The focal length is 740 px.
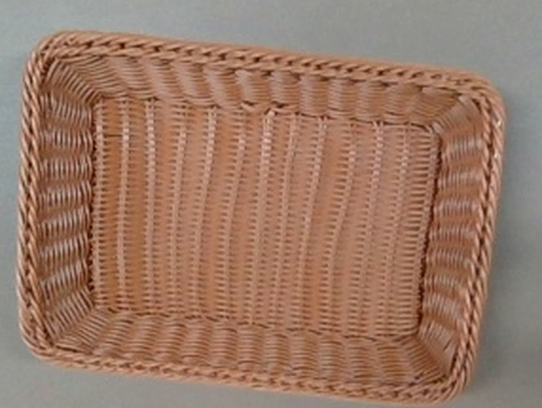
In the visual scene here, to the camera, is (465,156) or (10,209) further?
(10,209)

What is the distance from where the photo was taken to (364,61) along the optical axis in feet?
1.755

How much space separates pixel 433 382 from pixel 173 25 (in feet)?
1.118

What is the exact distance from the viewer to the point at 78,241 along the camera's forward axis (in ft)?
1.962

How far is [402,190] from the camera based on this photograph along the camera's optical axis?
0.585m

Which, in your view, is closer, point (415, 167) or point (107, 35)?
point (107, 35)

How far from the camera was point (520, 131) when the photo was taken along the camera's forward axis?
583 mm

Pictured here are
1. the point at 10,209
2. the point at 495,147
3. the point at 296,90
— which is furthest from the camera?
the point at 10,209

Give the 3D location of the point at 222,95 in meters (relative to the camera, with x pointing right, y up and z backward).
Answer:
(-0.036, 0.081, -0.581)

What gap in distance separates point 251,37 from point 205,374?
0.264 metres

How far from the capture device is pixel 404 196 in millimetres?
585

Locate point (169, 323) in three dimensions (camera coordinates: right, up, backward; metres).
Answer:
(-0.082, -0.098, -0.598)

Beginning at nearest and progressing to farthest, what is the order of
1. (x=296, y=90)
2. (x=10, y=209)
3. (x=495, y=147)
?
(x=495, y=147), (x=296, y=90), (x=10, y=209)

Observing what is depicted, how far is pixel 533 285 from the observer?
1.927 feet

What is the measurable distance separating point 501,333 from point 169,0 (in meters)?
0.374

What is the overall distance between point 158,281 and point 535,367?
320mm

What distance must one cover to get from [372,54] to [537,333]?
0.860 feet

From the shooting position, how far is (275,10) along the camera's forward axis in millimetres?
593

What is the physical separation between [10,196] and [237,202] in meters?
0.186

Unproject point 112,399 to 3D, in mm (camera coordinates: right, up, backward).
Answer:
(-134, -166, -615)

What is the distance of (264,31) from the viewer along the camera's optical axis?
59.4cm

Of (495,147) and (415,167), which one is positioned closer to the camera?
(495,147)

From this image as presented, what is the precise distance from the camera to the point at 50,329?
56.2 cm
